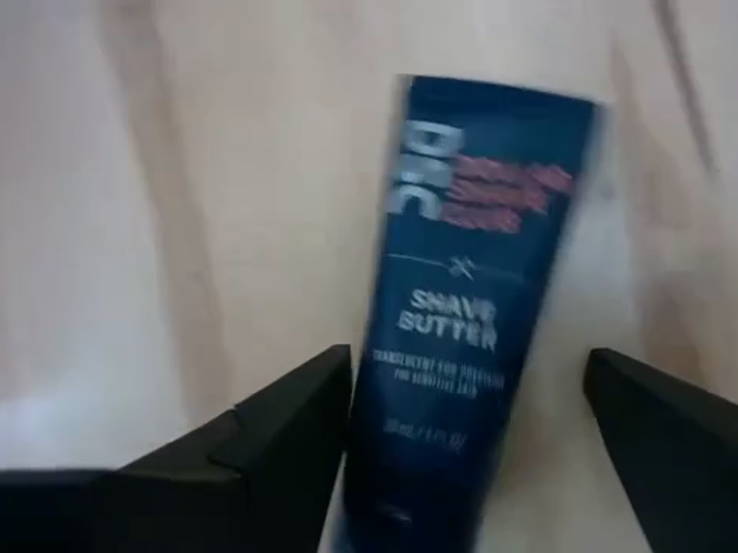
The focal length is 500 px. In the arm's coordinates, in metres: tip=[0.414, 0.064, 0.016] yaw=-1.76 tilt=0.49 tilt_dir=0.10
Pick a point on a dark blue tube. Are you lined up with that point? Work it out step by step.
Dark blue tube: pixel (462, 307)
Spot straight below the gripper: (474, 368)
Gap right in the image ≈ 0.000 m
Gap up in the image ≈ 0.012 m
Image right, in the arm's axes = (cos(yaw), sin(yaw)) = (cos(-1.76), sin(-1.76)) = (-0.188, -0.982)
Image up, in the arm's axes = (-sin(yaw), cos(yaw)) = (0.982, -0.188)
Move = gap right × image right + gap up × image up = 0.000 × (-0.188, -0.982) + 0.012 × (0.982, -0.188) = (0.012, -0.002) m
Target = tip + move = (0.414, 0.064) + (0.012, -0.002) = (0.426, 0.062) m
Distance to move = √(0.012² + (-0.002)²) = 0.012 m
Lined up (within 0.02 m)? 0.012 < 0.02, so yes
